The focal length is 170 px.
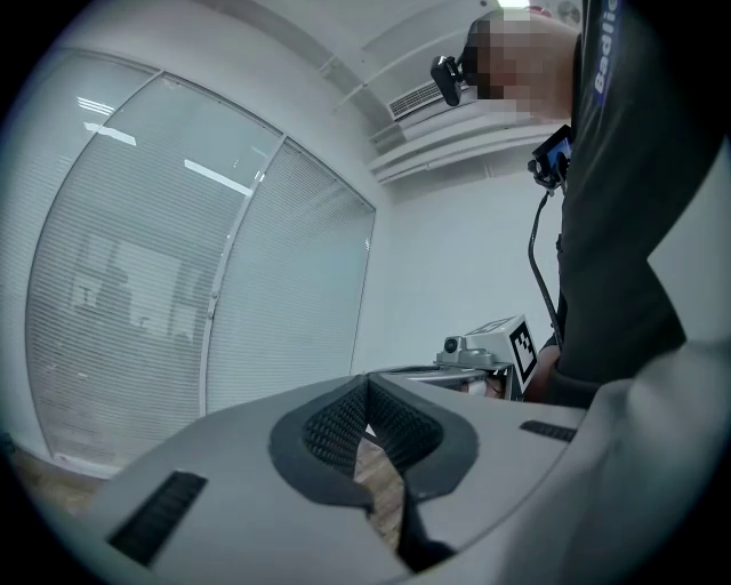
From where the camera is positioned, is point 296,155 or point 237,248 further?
point 296,155

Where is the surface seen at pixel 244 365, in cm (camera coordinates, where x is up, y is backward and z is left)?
(-42.7, -84.7, 71.0)

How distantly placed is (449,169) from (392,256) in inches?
44.21

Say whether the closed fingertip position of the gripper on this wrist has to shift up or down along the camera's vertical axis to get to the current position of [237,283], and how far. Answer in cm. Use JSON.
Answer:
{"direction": "up", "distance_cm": 10.0}

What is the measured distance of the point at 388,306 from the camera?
5.416 feet

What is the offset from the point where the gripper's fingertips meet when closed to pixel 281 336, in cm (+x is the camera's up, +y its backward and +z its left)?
(-23.0, -91.3, 55.0)

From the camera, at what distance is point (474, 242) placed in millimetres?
1278

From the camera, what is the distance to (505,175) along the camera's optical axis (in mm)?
1143

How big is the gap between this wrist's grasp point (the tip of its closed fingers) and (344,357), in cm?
138.7

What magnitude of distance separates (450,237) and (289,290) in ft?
4.525

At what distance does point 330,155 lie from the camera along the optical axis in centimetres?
123.7

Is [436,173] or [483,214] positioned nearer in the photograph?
[483,214]

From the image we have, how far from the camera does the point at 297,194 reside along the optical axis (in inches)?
42.09

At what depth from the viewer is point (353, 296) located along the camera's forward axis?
145.5 centimetres

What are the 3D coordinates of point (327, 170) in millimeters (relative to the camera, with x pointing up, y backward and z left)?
(978, -1207, 315)

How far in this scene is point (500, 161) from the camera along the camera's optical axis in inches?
45.65

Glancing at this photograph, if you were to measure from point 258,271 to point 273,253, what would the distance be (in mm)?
146

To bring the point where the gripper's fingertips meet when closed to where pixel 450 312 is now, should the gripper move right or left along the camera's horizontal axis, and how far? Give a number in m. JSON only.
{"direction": "right", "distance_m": 0.668}

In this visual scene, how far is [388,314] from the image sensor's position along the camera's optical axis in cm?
163.3

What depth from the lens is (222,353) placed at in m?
0.756

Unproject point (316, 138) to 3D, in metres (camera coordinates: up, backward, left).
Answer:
(1.274, -1.126, 0.410)

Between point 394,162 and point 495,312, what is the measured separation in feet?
5.361

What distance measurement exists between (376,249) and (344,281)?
19.46 inches

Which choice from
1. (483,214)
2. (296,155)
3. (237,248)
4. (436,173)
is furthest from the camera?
(436,173)

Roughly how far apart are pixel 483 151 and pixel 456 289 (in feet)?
3.756

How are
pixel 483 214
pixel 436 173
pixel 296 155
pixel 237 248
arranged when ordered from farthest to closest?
1. pixel 436 173
2. pixel 483 214
3. pixel 296 155
4. pixel 237 248

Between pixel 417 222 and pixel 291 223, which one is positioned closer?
pixel 291 223
